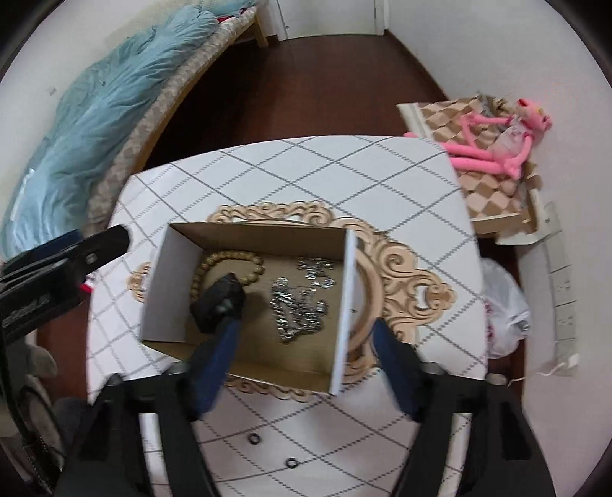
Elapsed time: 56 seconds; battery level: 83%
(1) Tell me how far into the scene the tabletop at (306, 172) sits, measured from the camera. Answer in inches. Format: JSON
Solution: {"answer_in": 11.3}
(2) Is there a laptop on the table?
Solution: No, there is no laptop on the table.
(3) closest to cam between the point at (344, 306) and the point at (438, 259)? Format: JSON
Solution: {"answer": "point at (344, 306)"}
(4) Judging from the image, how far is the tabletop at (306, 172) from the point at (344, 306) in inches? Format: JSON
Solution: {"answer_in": 7.7}
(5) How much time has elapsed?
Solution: The elapsed time is 56 seconds.
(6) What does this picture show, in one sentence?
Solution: An open box holding a beaded bracelet, silver chains and a black object sits on a patterned white table, with dark gripper fingers at the bottom of the view.
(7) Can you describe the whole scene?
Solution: A camera looks down on a white table with a diagonal line pattern and ornate tan decoration, where an open box holds jewelry and a black object. Two small dark rings lie on the table near the dark gripper fingers. Behind it are a bed with blue fabric, a dark reddish-brown floor and a pink toy resting on a checkered surface.
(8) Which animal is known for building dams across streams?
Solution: The beaver is known for building dams across streams.
